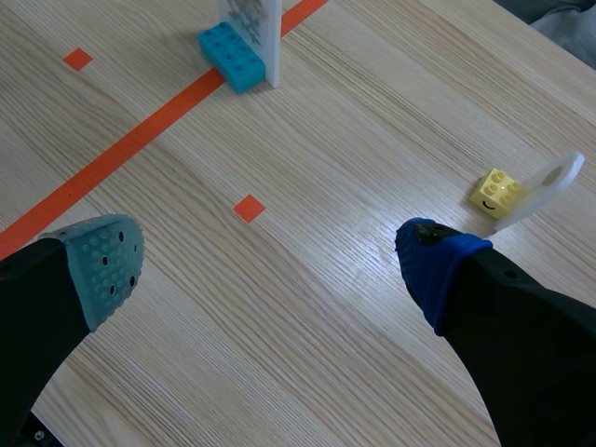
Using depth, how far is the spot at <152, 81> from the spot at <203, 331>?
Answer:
My estimate is 235mm.
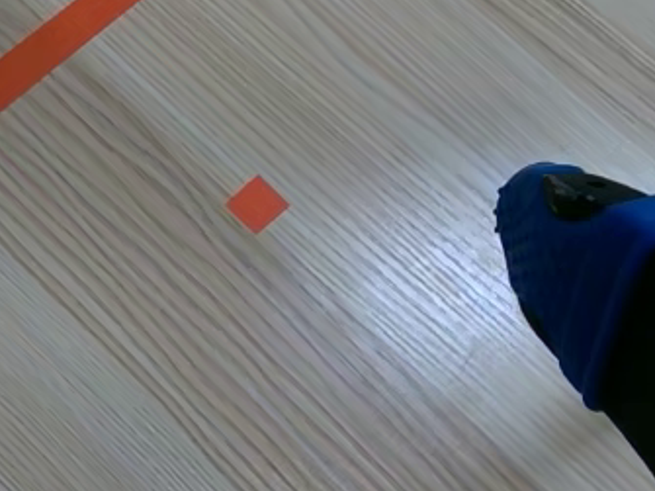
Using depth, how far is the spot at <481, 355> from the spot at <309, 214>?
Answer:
My estimate is 92mm.
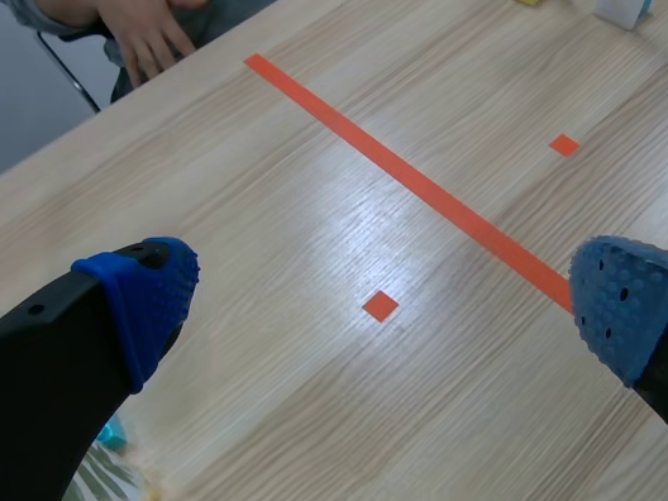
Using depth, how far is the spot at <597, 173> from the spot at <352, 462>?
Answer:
My estimate is 298mm.
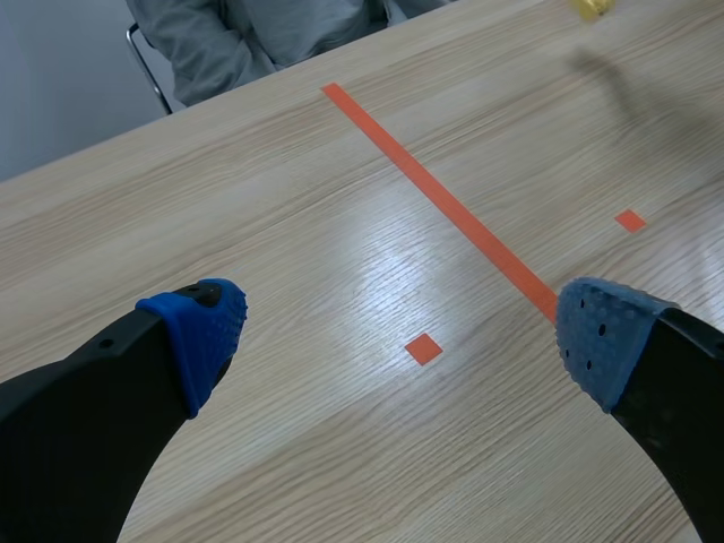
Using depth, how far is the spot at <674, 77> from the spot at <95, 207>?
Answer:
My estimate is 616mm.
